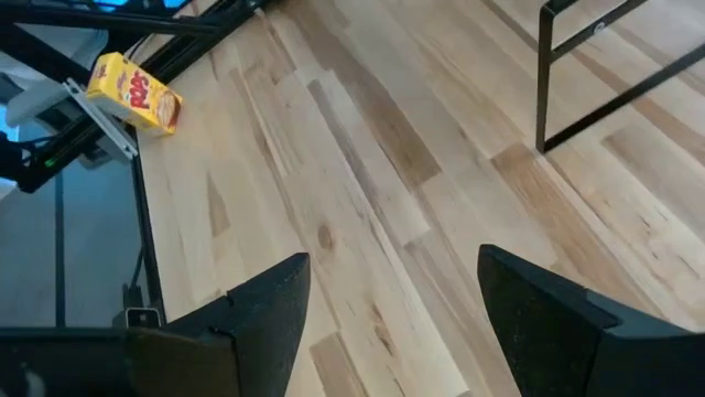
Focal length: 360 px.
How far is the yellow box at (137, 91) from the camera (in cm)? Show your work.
Actual size ≈ 7.8 cm
Opposite edges: (120, 117), (149, 76)
Size in the image = √((149 − 120)² + (117 − 76)²) = 50 px
Distance from the camera = focal length × actual size ÷ size in the image = 360 × 7.8 ÷ 50 = 56.2 cm
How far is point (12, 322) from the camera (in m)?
1.974
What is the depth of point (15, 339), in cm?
3.6
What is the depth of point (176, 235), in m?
0.519
